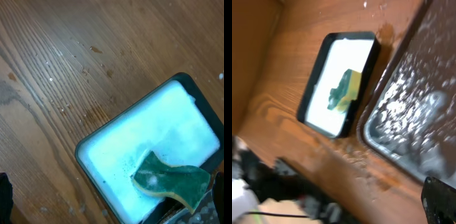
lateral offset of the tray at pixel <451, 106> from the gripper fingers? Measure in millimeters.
216 mm right
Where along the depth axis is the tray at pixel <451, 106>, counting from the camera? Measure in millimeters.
345 mm
